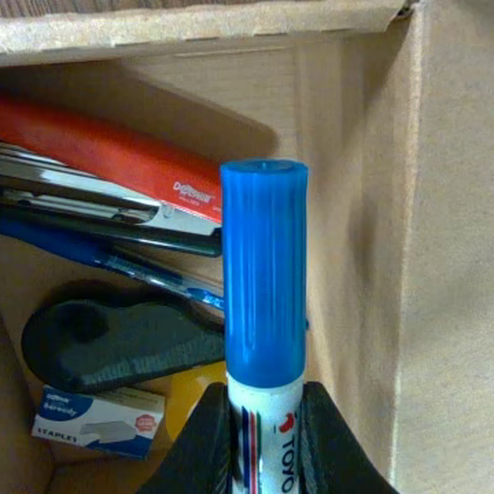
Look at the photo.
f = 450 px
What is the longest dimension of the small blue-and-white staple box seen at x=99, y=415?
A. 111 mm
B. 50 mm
B
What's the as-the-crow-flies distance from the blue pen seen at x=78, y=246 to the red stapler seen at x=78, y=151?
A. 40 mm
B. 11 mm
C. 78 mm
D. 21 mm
A
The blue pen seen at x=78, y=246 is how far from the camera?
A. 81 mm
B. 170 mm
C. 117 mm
B
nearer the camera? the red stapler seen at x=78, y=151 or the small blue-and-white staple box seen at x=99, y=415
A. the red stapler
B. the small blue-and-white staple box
A
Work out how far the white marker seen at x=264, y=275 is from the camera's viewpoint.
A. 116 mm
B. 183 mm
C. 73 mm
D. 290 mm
C
